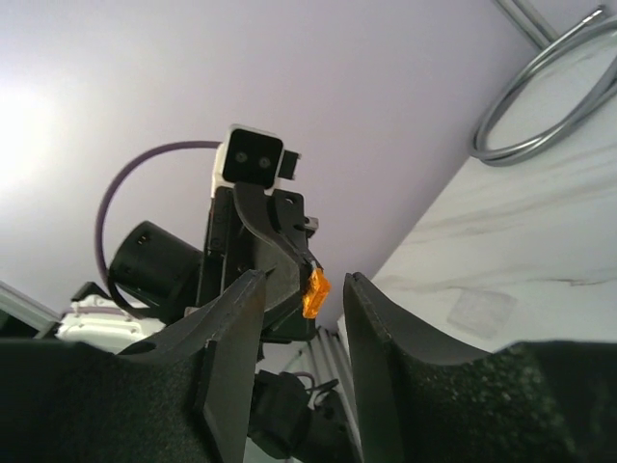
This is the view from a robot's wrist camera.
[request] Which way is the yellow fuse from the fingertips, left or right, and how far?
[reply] Maybe 0.9 cm to the right.
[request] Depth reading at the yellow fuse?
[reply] Around 14.4 cm.
